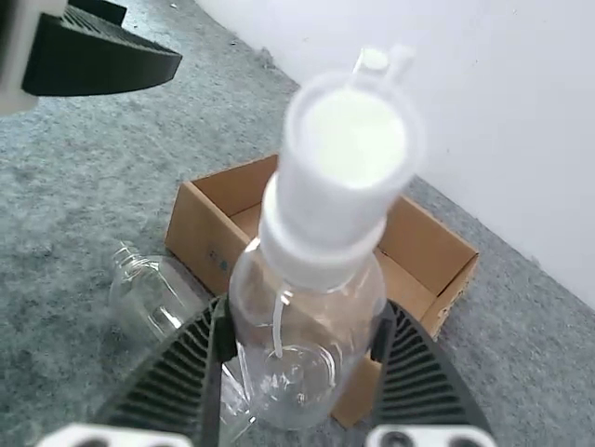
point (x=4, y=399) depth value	17.6 cm
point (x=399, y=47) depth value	46.6 cm
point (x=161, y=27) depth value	51.8 cm
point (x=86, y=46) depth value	12.9 cm
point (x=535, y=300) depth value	39.4 cm
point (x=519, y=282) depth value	40.7 cm
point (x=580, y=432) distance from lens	29.1 cm
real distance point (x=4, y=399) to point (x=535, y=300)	40.6 cm
